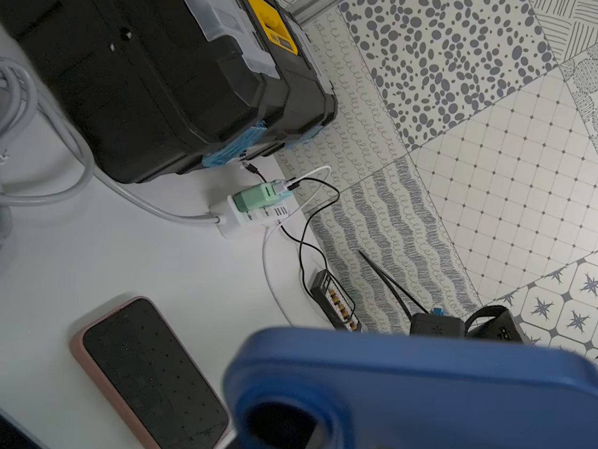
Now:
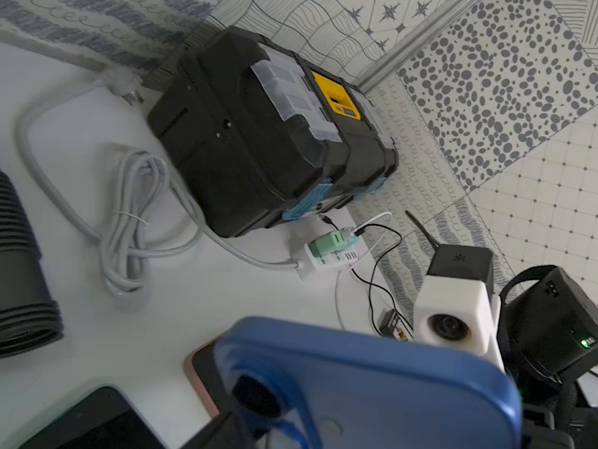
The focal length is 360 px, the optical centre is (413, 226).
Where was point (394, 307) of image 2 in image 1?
[326, 267]
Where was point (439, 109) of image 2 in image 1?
[384, 57]
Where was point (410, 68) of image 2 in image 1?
[354, 3]
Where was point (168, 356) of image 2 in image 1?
[46, 334]
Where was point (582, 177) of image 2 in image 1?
[521, 146]
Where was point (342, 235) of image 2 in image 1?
[274, 188]
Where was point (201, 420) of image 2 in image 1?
[99, 412]
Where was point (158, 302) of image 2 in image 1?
[27, 265]
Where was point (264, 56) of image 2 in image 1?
out of view
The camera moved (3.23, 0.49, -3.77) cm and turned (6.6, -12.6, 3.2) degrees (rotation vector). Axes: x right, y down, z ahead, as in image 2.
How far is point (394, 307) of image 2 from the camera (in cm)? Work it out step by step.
Match in image 1: (326, 267)
Lens distortion: small
With the camera's turn undone = (326, 267) rotated by (-6.6, 12.6, -3.2) degrees = (409, 311)
Shift in x = 409 − 394 = 15 px
Pixels from centre = 409 − 413 = -4 px
Depth = (focal length × move right − pixels from centre × move ahead) / shift = (360 × 3.23 − (-4) × (-3.77)) / 15 = (1162.8 − 15.08) / 15 = 1147.72 / 15 = 76.5 cm
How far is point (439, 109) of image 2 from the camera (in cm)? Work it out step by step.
Match in image 1: (384, 57)
Lens distortion: small, but non-square pixels can throw off triangulation
Depth by eye ≈ 80.4 cm
